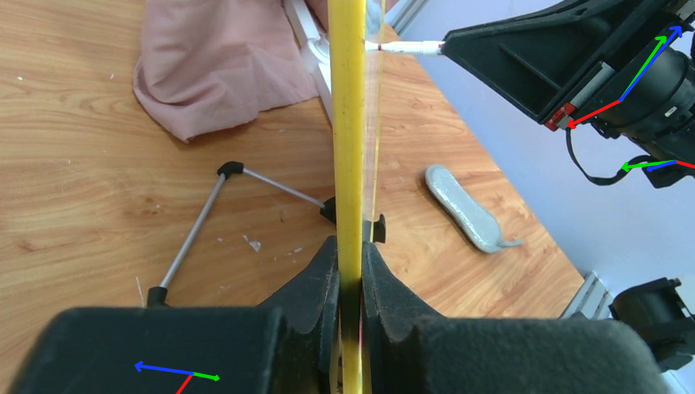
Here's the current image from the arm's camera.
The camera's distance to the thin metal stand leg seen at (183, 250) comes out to 27 centimeters.
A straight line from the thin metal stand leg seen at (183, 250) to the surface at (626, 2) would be 32 centimeters long.
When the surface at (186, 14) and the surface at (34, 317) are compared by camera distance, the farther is the surface at (186, 14).
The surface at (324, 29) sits 64 centimeters from the camera.
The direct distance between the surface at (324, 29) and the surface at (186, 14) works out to 35 centimeters.
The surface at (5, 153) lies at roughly 24 centimeters from the camera.
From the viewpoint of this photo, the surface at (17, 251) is 22 centimeters away.
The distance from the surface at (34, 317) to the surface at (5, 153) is 11 centimeters.
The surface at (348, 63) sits 7 centimeters from the camera.
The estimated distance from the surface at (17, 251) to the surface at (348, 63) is 25 centimeters.
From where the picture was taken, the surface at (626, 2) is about 21 centimeters away.
